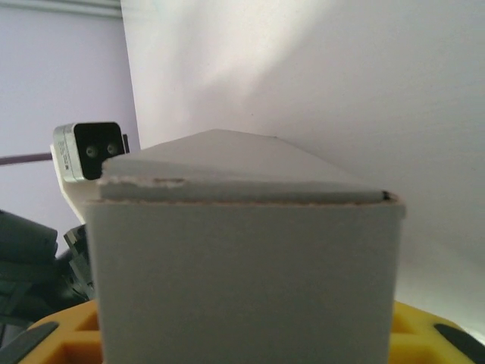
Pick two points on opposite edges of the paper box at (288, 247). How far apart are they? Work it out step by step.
Physical size ≈ 5.0 cm
Edge pixels: (89, 247), (398, 247)
Size in the image = 398 - 89 = 309 px
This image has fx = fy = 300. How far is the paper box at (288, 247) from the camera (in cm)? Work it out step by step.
Distance from the camera = focal length * physical size / size in the image = 300 * 5.0 / 309 = 4.9 cm
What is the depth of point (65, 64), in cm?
59.9
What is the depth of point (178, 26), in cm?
32.9
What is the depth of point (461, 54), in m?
0.093
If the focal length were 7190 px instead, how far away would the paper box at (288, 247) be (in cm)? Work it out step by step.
Distance from the camera = focal length * physical size / size in the image = 7190 * 5.0 / 309 = 116.3 cm
